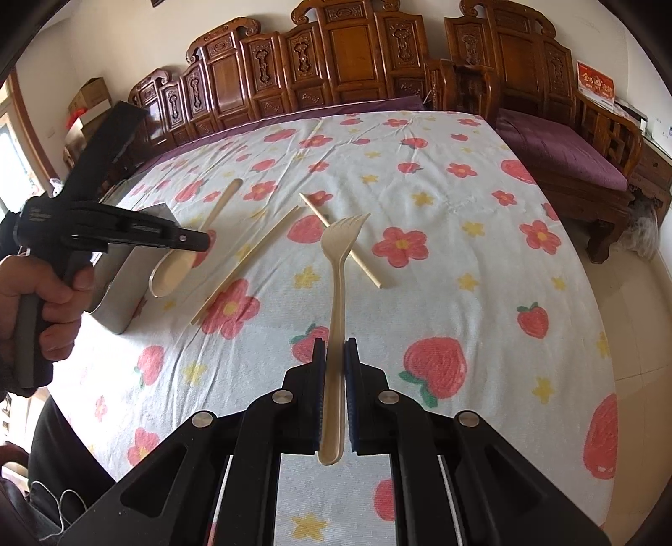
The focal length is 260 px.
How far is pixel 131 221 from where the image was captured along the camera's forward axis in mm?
122

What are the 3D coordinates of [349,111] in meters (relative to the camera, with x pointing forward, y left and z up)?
(0.884, -0.059, 0.695)

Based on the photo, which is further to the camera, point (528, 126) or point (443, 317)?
point (528, 126)

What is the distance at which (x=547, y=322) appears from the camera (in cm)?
16.6

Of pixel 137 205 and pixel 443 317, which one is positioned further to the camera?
pixel 137 205

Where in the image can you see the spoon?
[174,267]

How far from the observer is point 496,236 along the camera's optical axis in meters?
0.233

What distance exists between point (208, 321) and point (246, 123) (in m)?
1.345

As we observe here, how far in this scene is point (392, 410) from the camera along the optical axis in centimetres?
7.3

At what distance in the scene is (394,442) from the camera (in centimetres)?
6.6

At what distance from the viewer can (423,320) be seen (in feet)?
0.644

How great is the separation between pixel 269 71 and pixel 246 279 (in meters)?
1.300

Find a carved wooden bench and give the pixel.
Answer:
(336,51)

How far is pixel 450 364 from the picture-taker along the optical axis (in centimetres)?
17.0

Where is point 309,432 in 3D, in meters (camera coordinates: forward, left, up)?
(0.068, 0.008, -0.044)

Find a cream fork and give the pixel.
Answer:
(336, 294)

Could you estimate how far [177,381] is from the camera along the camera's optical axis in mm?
200

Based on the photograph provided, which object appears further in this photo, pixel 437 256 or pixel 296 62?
pixel 296 62

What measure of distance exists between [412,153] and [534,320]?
1.024 feet

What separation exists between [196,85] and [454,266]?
1697mm

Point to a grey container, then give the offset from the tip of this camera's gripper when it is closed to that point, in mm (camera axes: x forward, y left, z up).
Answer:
[122,303], offset (119, 273, 11)
